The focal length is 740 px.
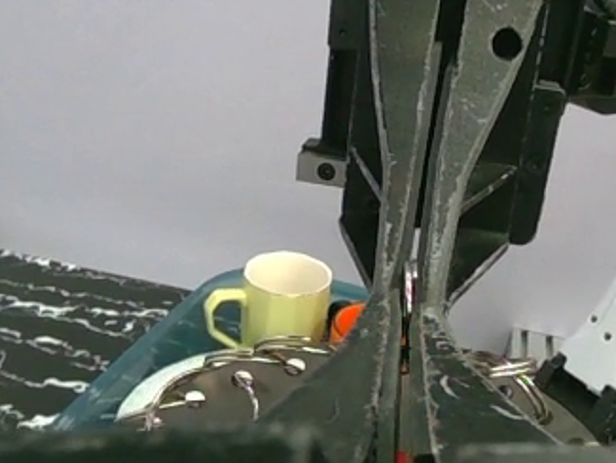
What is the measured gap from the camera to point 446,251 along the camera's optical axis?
0.162 meters

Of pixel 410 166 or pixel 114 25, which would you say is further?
pixel 114 25

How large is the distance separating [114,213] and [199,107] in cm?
18.3

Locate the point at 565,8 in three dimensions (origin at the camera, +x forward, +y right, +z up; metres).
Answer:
(0.209, 0.076, 0.066)

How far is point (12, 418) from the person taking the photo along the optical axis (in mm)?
674

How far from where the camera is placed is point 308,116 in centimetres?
83.5

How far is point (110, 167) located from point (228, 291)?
31.1 centimetres

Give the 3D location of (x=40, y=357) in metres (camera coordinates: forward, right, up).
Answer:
(0.757, -0.254, -0.121)

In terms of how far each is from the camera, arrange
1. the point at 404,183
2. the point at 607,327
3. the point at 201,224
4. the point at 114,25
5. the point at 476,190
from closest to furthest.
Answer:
the point at 404,183 → the point at 476,190 → the point at 607,327 → the point at 114,25 → the point at 201,224

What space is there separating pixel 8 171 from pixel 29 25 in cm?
18.7

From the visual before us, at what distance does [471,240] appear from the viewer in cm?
21.1

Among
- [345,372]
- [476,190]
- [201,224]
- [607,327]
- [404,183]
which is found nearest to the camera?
[345,372]

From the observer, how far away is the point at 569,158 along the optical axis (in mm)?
777

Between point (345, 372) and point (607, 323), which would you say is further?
point (607, 323)

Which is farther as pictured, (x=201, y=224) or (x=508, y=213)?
(x=201, y=224)

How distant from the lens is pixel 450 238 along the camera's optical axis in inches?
6.42

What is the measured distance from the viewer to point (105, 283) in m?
0.897

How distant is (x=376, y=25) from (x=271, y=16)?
645 millimetres

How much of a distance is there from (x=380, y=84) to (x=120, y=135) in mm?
765

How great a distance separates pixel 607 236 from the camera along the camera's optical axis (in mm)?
800

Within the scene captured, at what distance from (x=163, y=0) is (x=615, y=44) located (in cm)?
62.8

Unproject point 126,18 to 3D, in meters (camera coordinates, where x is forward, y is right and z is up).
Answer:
(0.851, -0.198, 0.236)

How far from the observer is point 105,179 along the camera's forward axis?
3.068 ft
